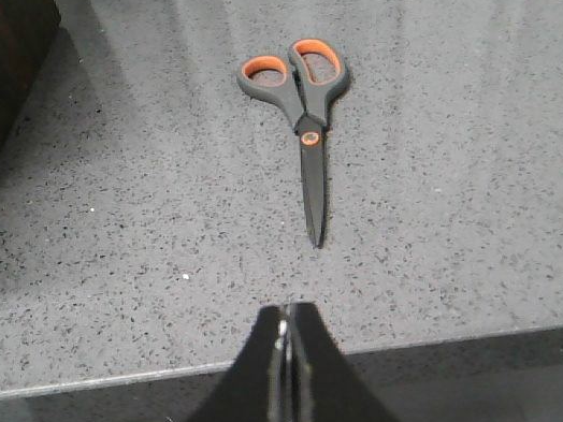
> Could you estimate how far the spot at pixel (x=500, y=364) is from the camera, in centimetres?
Approximately 24.8 cm.
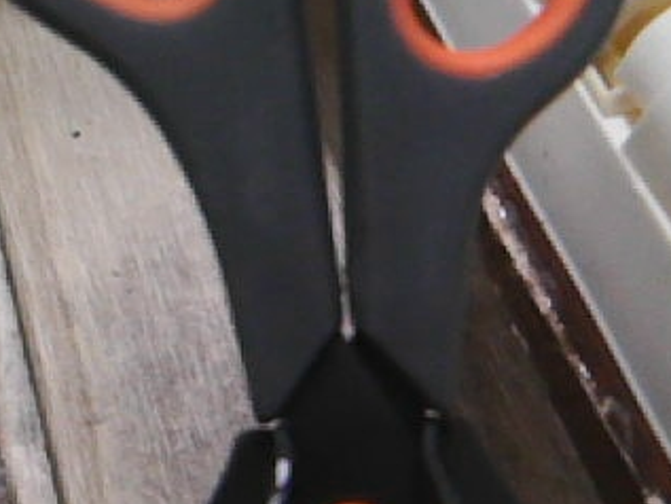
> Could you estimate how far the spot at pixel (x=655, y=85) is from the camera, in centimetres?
Approximately 17.2 cm.
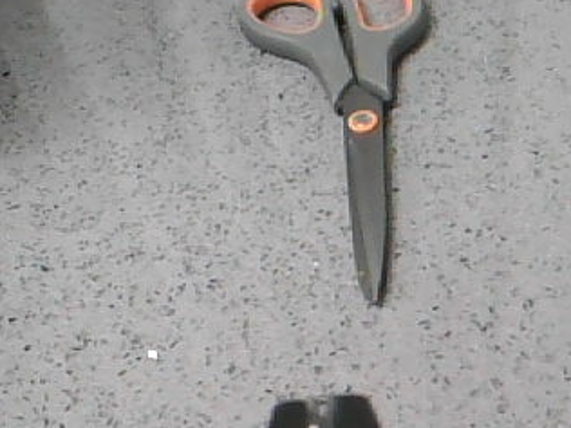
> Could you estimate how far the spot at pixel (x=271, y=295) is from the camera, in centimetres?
Approximately 28.4 cm.
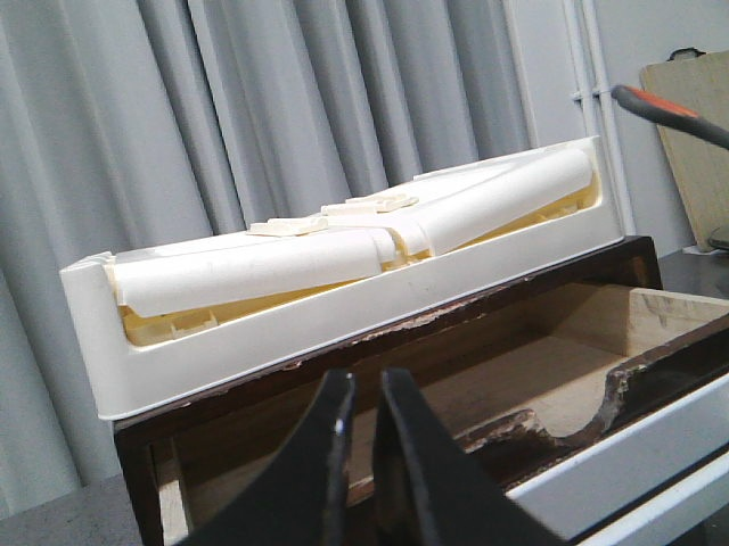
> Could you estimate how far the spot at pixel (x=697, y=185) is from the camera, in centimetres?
Approximately 115.5 cm.
